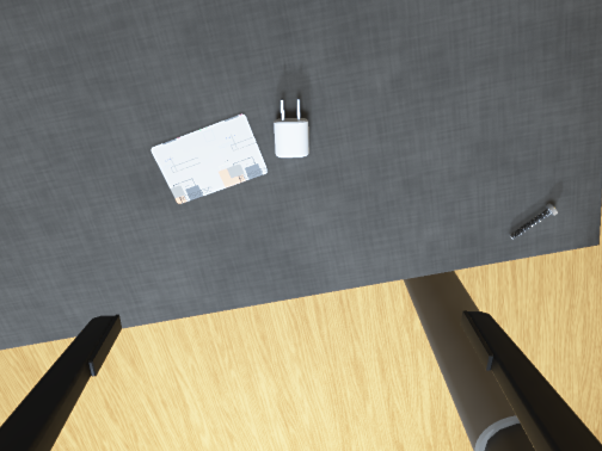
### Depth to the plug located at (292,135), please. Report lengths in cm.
36.4cm

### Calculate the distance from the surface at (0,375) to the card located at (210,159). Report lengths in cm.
135.0cm

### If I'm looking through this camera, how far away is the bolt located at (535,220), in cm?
40.6cm

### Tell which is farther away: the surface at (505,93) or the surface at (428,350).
The surface at (428,350)

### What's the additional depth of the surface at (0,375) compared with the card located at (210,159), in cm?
96.0cm

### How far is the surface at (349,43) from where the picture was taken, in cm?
35.4cm

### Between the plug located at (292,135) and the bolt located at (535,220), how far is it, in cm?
23.0cm

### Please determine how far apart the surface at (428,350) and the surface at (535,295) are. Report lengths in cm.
33.0cm

